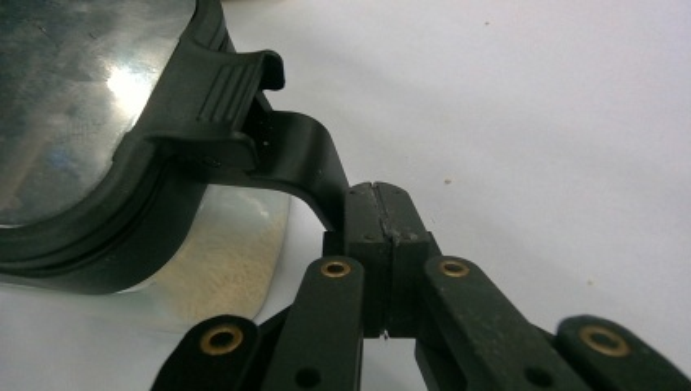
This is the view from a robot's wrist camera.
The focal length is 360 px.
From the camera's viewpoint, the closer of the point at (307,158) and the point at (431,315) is the point at (431,315).
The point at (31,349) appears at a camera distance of 13.8 centimeters.
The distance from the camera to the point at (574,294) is 12.1 centimeters.
